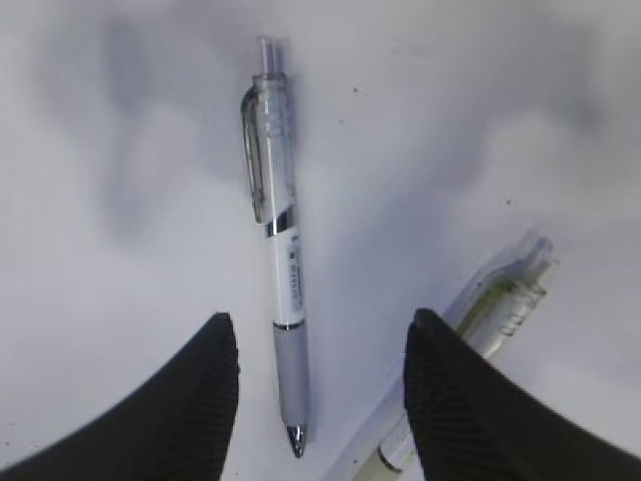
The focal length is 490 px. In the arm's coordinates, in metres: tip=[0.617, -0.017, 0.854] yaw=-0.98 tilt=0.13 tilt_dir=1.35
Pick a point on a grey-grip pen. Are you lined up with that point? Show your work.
Grey-grip pen: pixel (281, 261)
Going straight down, the gripper lands at: (328, 239)
Offset right in the picture ≈ -0.016 m
Offset up in the picture ≈ -0.005 m
Picture right, in the arm's axes = (cos(yaw), sin(yaw)) = (cos(-0.98), sin(-0.98)) = (0.557, -0.830)
Picture up, in the arm's axes = (-sin(yaw), cos(yaw)) = (0.830, 0.557)
Move = offset right × picture right + offset up × picture up = -0.016 × (0.557, -0.830) + (-0.005) × (0.830, 0.557) = (-0.013, 0.010) m
Target = tip + move = (0.617, -0.017) + (-0.013, 0.010) = (0.604, -0.007) m
Distance to move = √((-0.013)² + 0.010²) = 0.016 m
Lined up (within 0.02 m)? 0.016 < 0.02, so yes
